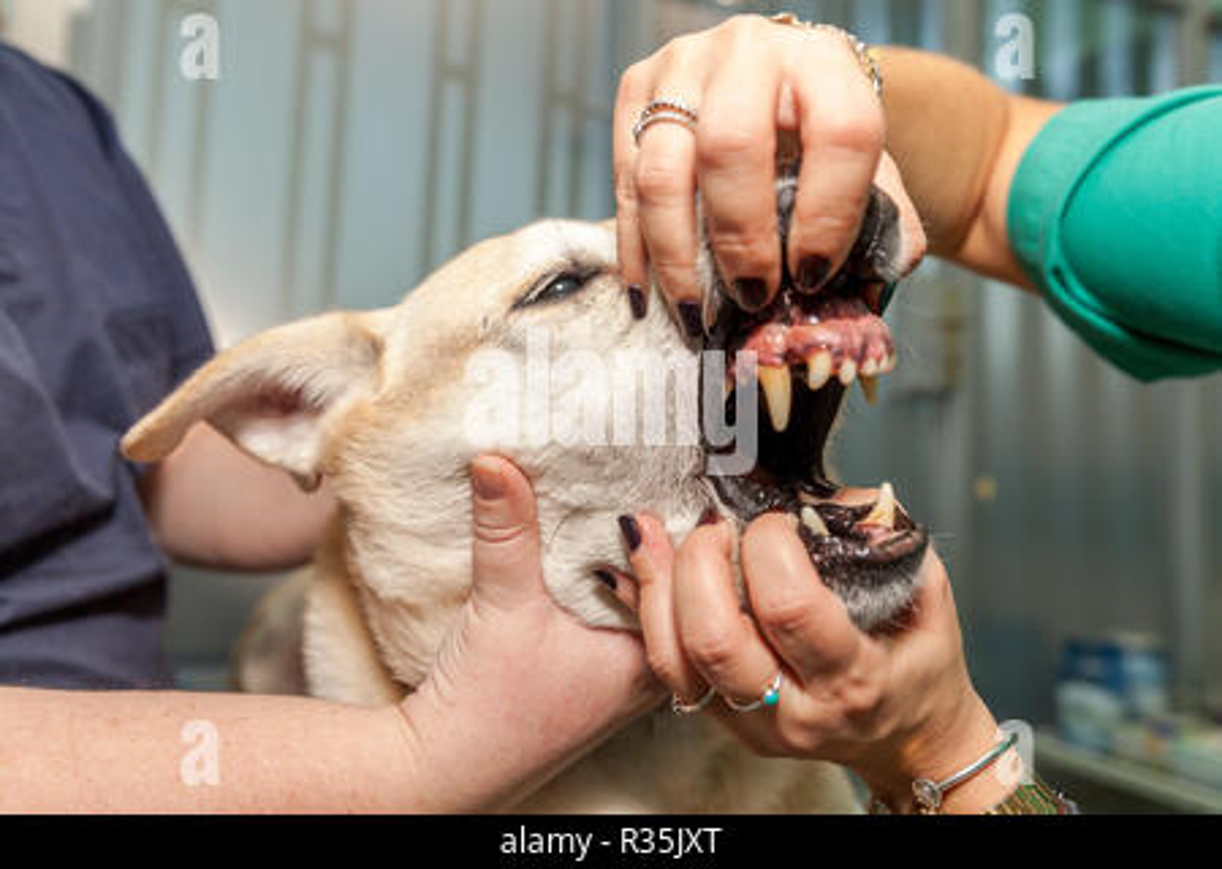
I'd like to know the distance between the bracelet seen at (940, 788) and the gold bracelet seen at (848, 36).

They're about 0.240 metres apart.

I'd like to know the distance between the point at (490, 718) and the point at (161, 718).

They're about 0.110 metres apart.

I'd like to know the distance between the point at (31, 207) and the point at (528, 294).

They're about 0.231 metres apart.

